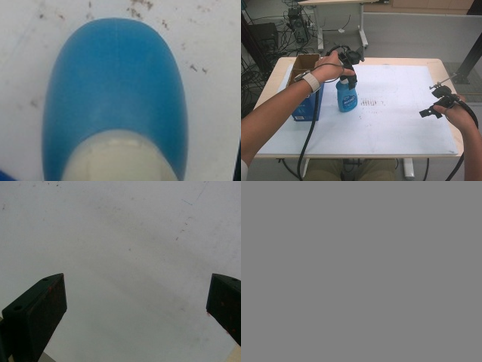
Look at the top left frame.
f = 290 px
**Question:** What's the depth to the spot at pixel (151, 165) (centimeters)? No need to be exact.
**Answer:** It's 7 cm away.

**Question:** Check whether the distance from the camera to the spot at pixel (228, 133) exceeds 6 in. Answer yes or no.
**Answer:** Yes

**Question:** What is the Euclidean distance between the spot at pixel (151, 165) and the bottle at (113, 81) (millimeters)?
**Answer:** I get 30 mm.

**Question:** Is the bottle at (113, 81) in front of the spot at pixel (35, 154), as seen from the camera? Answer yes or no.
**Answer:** Yes

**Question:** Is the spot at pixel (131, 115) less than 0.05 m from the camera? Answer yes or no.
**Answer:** No

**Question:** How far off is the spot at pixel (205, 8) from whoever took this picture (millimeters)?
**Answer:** Roughly 258 mm from the viewpoint.

